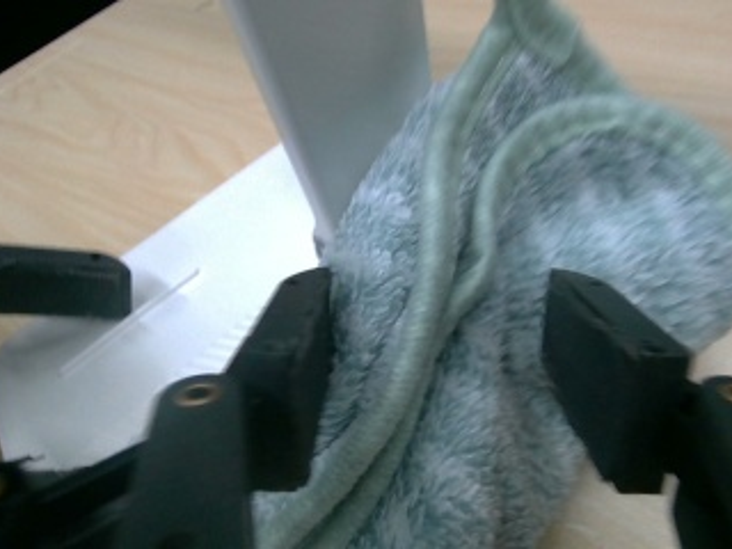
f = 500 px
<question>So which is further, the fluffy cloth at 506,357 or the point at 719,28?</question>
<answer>point at 719,28</answer>
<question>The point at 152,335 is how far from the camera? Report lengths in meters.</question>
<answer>0.173</answer>
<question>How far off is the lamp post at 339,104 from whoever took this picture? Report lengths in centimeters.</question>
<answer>12.4</answer>
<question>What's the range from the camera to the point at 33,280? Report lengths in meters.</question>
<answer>0.164</answer>
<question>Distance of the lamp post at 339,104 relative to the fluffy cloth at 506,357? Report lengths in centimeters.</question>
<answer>7.3</answer>
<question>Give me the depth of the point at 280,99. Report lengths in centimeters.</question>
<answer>11.7</answer>
